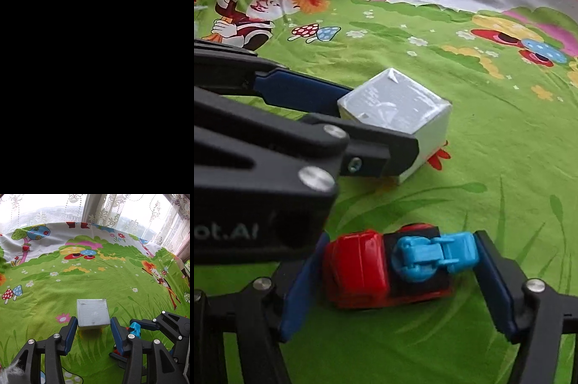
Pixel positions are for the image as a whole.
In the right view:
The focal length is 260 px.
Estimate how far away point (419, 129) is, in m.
0.115
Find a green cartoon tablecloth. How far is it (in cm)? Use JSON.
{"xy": [544, 173], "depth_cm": 14.6}
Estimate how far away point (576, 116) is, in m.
0.177
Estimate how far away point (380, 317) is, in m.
0.103
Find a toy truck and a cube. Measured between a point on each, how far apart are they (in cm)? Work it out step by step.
Toy truck: at (392, 269), depth ≈ 8.7 cm
Cube: at (397, 118), depth ≈ 11.7 cm
Offset across the image ≈ 5.9 cm
Depth offset = 11.7 − 8.7 = 3.0 cm
Distance = √(offset across the image² + depth offset²) = √(5.9² + 3.0²) = 6.6 cm
